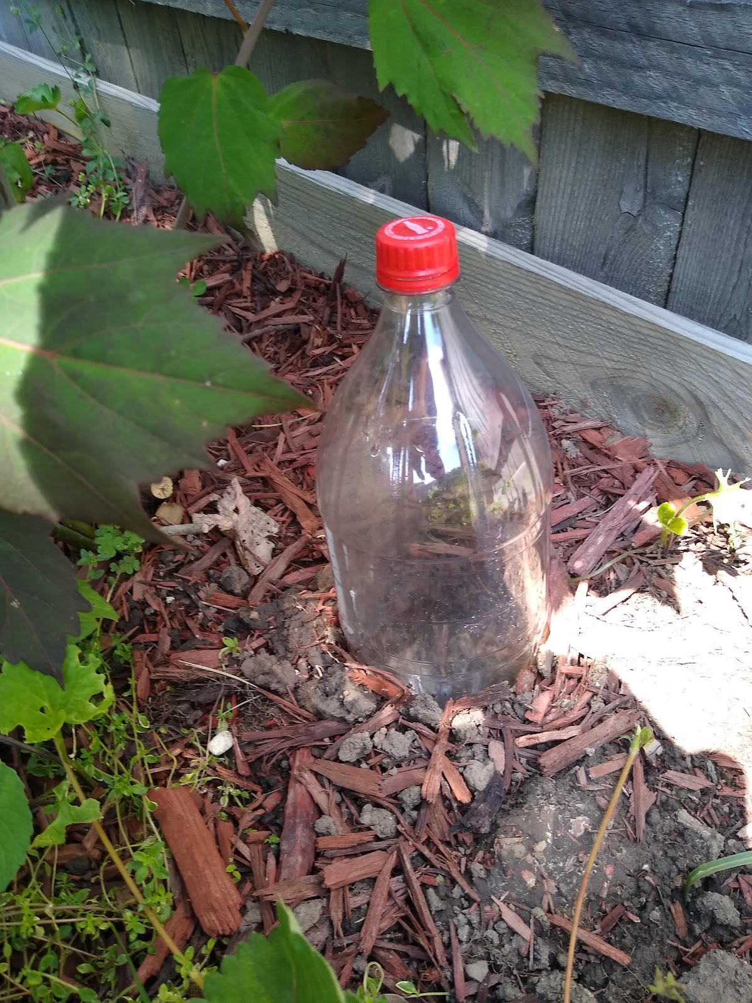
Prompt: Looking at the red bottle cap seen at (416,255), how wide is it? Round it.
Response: about 3 centimetres

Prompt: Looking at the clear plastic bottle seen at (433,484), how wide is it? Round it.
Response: about 11 centimetres

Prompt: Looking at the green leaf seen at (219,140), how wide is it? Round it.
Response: about 6 centimetres

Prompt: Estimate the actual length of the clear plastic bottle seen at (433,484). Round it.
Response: about 22 centimetres

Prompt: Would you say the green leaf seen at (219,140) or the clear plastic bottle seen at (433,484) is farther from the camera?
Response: the clear plastic bottle

